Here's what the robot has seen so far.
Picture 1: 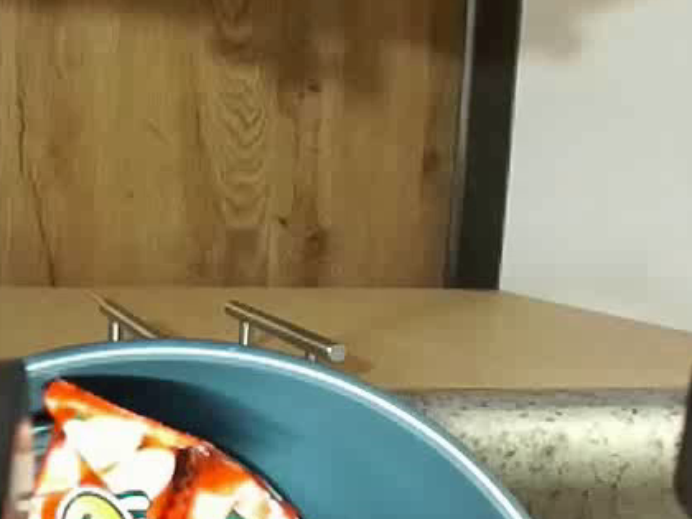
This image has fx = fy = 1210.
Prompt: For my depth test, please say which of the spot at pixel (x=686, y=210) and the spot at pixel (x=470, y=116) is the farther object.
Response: The spot at pixel (x=470, y=116)

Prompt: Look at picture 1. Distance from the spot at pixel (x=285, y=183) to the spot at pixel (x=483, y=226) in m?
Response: Around 0.22 metres

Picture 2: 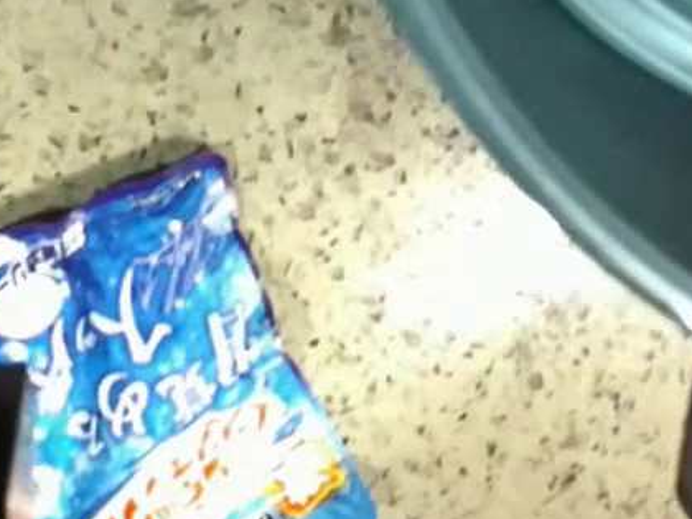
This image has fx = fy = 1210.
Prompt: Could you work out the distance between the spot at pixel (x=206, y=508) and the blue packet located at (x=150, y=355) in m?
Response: Around 0.05 metres

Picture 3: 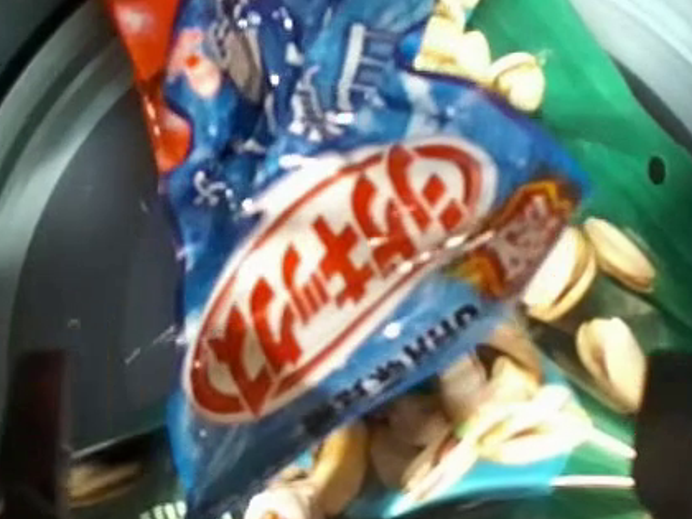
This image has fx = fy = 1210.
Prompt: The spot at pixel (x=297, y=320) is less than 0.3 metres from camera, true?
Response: Yes

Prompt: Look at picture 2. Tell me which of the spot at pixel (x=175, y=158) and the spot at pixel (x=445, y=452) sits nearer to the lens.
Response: The spot at pixel (x=175, y=158)

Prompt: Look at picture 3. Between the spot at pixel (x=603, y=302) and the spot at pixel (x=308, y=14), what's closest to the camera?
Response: The spot at pixel (x=308, y=14)

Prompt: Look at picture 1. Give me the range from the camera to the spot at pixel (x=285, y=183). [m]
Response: Around 1.36 metres

